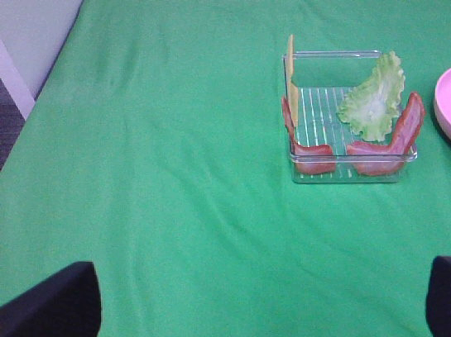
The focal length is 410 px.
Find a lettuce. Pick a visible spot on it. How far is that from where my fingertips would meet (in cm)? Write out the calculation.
Where the fingertips would meet: at (263, 287), depth ~ 12.1 cm
Lettuce: at (368, 107), depth ~ 52.4 cm
Forward = object depth - fingertip depth = 52.4 - 12.1 = 40.3 cm
Right of the fingertips ~ 13.5 cm
Down from the fingertips ~ -12.5 cm
Distance = sqrt(forward**2 + right**2 + down**2) = sqrt(40.3**2 + 13.5**2 + (-12.5)**2) = 44.3 cm
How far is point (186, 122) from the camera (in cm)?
52.4
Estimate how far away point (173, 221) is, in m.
0.427
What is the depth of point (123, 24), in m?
0.671
